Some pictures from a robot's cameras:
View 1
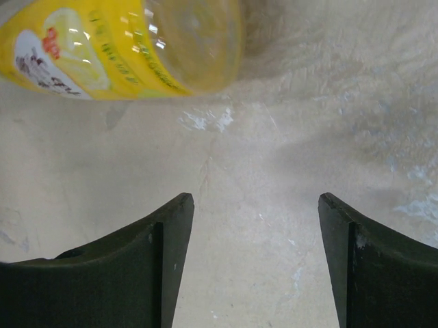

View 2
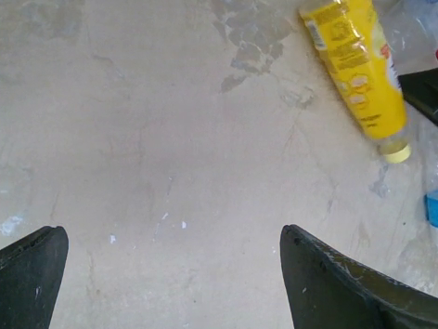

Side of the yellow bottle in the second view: right.
